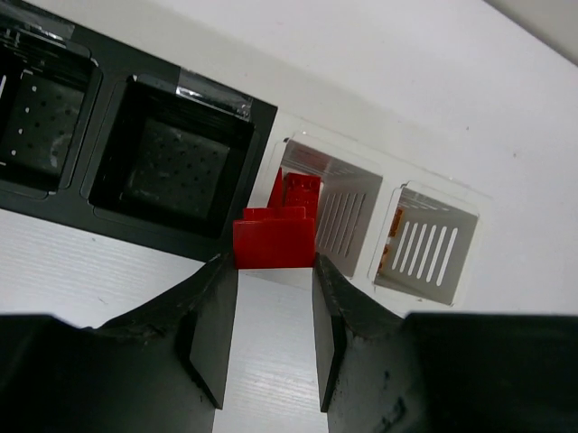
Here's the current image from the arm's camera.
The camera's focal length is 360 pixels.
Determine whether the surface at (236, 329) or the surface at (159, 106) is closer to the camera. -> The surface at (159, 106), it seems.
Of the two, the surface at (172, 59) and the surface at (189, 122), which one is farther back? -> It's the surface at (172, 59).
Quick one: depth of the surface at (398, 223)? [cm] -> Looks like 36.4 cm.
